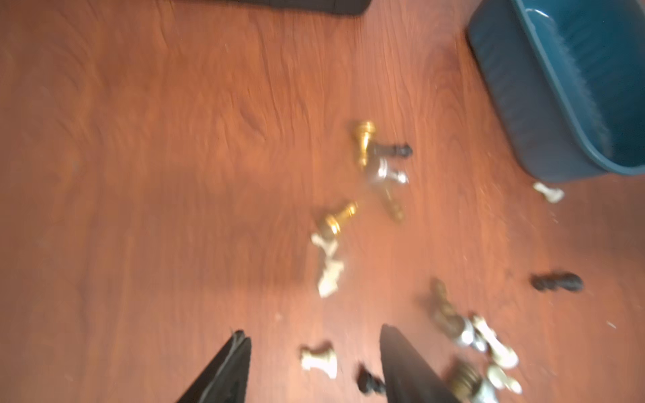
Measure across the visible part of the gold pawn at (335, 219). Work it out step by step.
True size ~ 4.2 cm
Edge pixels: (322, 237), (350, 202)
Size in pixels = sqrt((350 - 322)**2 + (237 - 202)**2) = 45 px
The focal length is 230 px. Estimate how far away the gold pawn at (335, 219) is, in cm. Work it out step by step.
Distance = focal length * true size / size in pixels = 230 * 4.2 / 45 = 21.5 cm
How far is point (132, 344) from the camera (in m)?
0.173
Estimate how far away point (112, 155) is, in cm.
19.7
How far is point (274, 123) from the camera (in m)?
0.228
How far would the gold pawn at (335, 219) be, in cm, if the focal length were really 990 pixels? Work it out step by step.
Distance = focal length * true size / size in pixels = 990 * 4.2 / 45 = 92.4 cm
